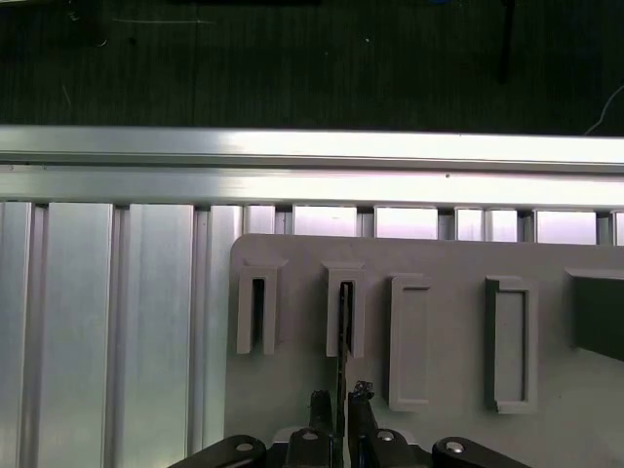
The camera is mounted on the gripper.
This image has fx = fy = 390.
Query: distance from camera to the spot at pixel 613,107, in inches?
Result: approximately 40.6 in
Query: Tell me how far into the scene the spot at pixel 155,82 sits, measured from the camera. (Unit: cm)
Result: approximately 99.7 cm
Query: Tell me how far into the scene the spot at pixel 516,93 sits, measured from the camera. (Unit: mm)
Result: approximately 1021 mm
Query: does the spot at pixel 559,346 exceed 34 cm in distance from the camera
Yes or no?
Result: no
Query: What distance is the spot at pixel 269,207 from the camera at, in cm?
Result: approximately 18.6 cm
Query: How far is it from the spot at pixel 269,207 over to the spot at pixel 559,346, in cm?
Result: approximately 15.2 cm
